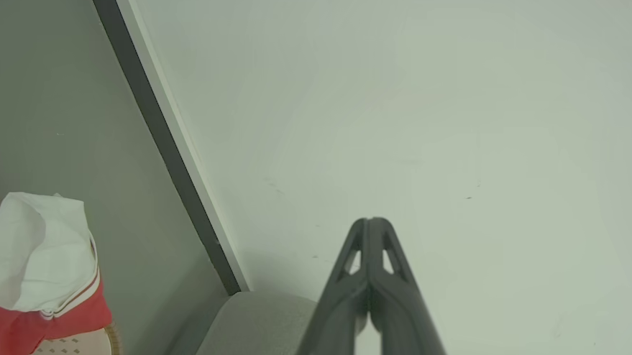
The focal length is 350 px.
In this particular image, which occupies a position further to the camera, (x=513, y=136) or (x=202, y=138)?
(x=202, y=138)

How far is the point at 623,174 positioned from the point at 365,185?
18.62 inches

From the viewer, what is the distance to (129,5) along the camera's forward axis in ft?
1.923

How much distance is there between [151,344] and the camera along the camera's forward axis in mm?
662

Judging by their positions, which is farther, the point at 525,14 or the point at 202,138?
the point at 202,138

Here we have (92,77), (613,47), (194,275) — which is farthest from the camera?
(194,275)

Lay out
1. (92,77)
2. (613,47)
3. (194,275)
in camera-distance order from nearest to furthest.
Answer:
(613,47) → (92,77) → (194,275)

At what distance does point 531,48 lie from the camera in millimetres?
504

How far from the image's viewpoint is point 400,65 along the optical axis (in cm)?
55.2

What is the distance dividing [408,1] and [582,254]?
0.597 m

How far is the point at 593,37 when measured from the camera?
478 millimetres

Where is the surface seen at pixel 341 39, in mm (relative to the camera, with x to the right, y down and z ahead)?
(41, -210, 552)

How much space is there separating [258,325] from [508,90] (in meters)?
0.620

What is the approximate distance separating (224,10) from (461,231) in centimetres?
56.5

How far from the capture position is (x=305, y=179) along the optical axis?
0.668 metres

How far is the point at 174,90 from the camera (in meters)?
0.636

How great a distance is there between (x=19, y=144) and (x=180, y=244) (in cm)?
34.8

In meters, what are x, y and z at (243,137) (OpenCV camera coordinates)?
(-0.126, -0.069, 0.653)

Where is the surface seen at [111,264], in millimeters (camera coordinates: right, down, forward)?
(-342, 147, 614)

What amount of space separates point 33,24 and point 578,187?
905 mm

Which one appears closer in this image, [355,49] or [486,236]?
[355,49]

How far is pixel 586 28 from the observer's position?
18.71 inches

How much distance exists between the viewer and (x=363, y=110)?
59.3 cm
